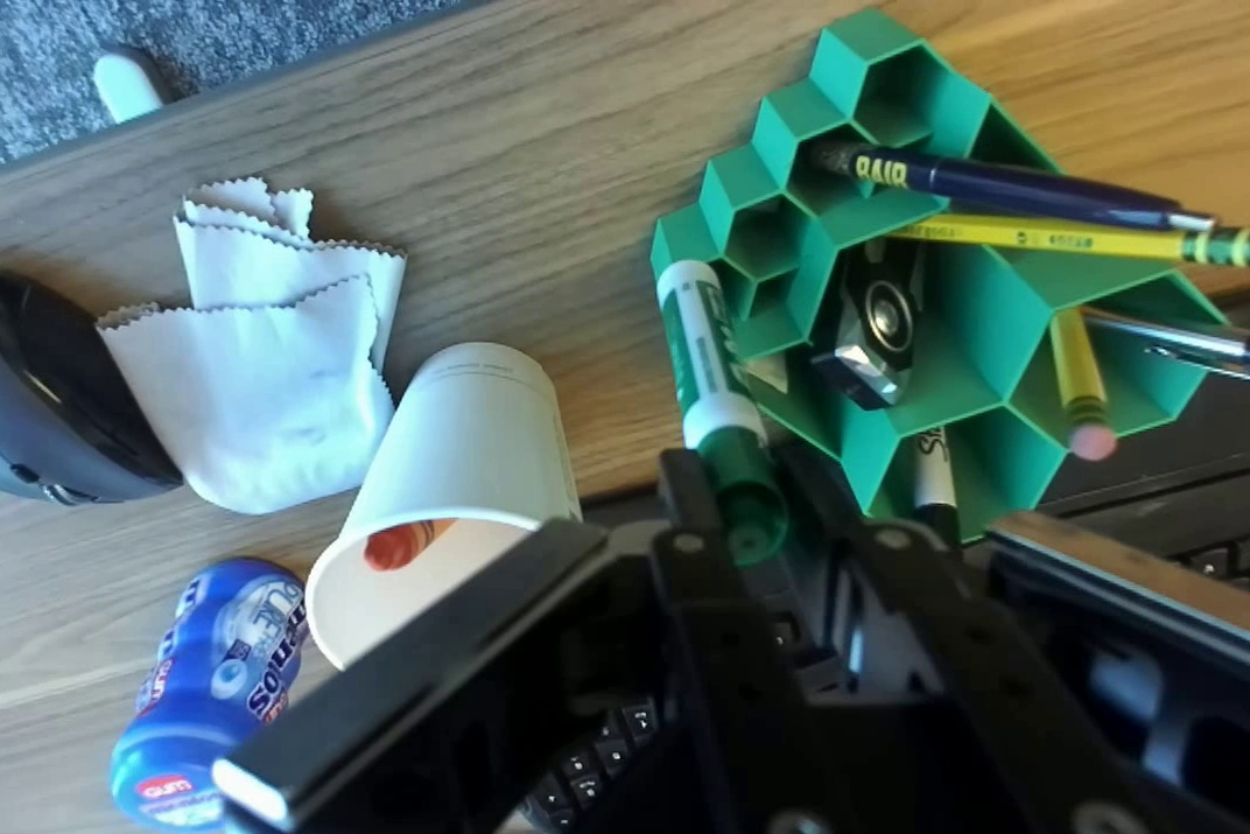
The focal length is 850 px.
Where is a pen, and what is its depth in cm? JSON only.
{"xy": [1010, 188], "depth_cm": 19.8}
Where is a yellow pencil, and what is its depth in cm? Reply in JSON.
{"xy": [1088, 435], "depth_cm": 15.4}
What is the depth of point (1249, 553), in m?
0.34
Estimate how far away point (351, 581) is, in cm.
25.1
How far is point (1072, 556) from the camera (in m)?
0.12
